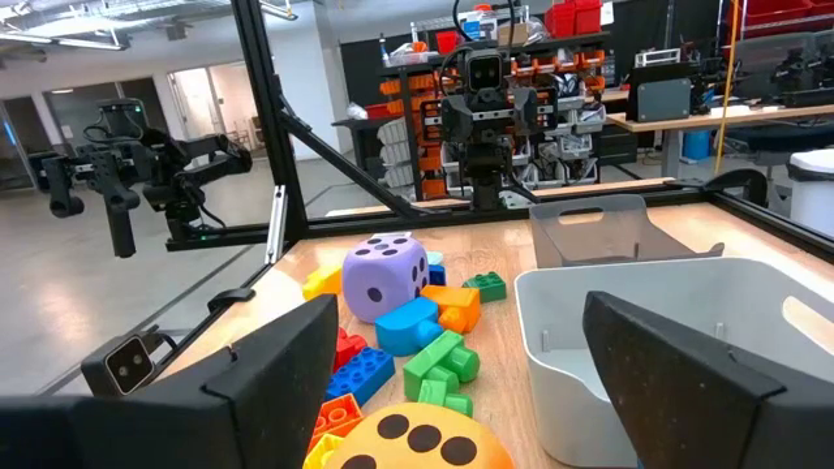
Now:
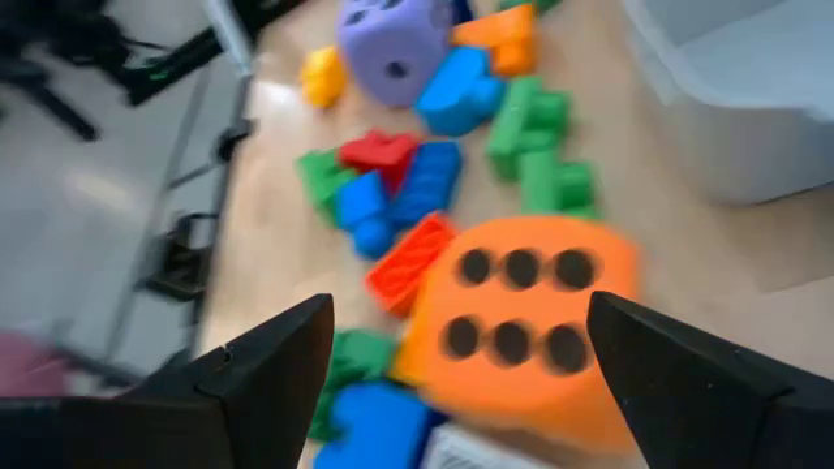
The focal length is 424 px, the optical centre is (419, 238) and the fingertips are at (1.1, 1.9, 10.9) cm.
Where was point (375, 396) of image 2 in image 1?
out of view
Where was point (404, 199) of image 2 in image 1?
[337, 379]
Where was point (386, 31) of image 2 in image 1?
[378, 267]
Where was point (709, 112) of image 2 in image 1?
[539, 372]
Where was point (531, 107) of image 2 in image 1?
[449, 351]
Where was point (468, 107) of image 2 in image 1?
[410, 336]
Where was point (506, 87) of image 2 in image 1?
[441, 334]
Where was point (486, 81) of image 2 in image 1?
[429, 324]
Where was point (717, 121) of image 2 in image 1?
[544, 381]
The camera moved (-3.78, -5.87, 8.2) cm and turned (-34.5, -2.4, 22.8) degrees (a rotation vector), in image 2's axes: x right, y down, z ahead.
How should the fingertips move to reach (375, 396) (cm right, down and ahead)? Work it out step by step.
Match in image 1: out of view, so can't triangulate
Depth by eye ≈ 21.9 cm
Right of the camera = (x − centre x) × depth ÷ focal length = (375 − 419) × 21.9 ÷ 424 = -2.3 cm
Down from the camera = (y − centre y) × depth ÷ focal length = (396 − 238) × 21.9 ÷ 424 = 8.2 cm
Offset = (right, down, depth) − fingertips = (-2.3, 8.2, 21.9) − (1.1, 1.9, 10.9) = (-3.4, 6.3, 11.0) cm
If I closed now, would that point be between the fingertips? no
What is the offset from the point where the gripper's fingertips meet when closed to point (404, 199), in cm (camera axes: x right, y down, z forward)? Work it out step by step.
Match in image 1: (337, 379)
Lens distortion: small
Without the rotation = (337, 379) rotated by (34.5, 2.4, -22.8) degrees = (366, 139)
Shift in y = 139 − 199 = -60 px
Pixels from centre = 139 − 238 = -99 px
Depth = (focal length × move down − pixels from centre × move ahead) ÷ shift = (424 × (-5.87) − (-99) × 8.2) ÷ (-60) = (-2488.88 − (-811.8)) ÷ (-60) = -1677.08 ÷ (-60) = 28.0 cm
Right of the camera = (x − centre x) × depth ÷ focal length = (404 − 419) × 28.0 ÷ 424 = -1.0 cm
Down from the camera = (y − centre y) × depth ÷ focal length = (199 − 238) × 28.0 ÷ 424 = -2.6 cm
Offset = (right, down, depth) − fingertips = (-1.0, -2.6, 28.0) − (1.1, 1.9, 10.9) = (-2.1, -4.5, 17.1) cm
If I closed now, would that point be between the fingertips? no
